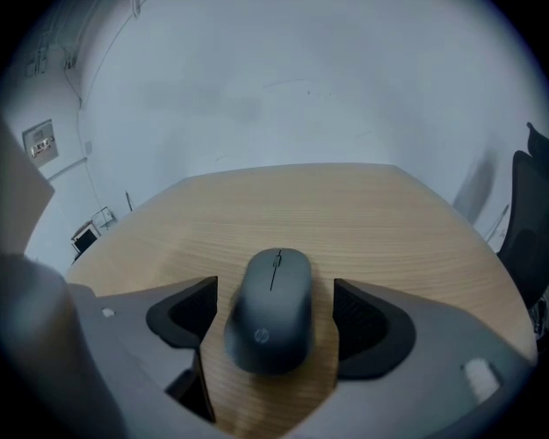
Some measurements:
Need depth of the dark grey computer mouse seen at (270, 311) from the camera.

3.3 inches.

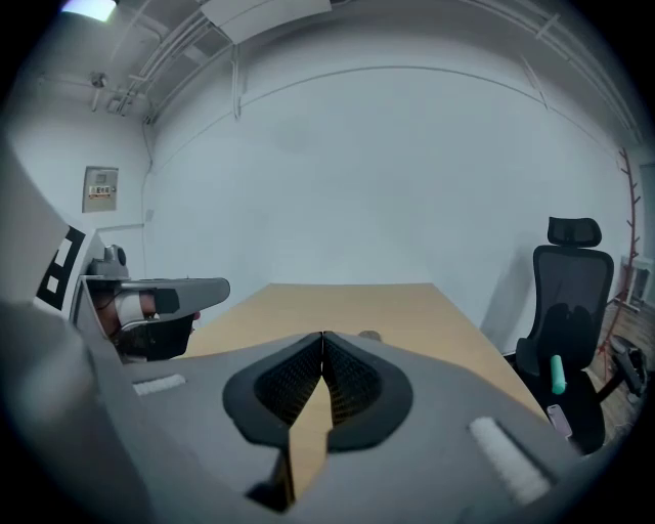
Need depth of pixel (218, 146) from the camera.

36.1 inches.

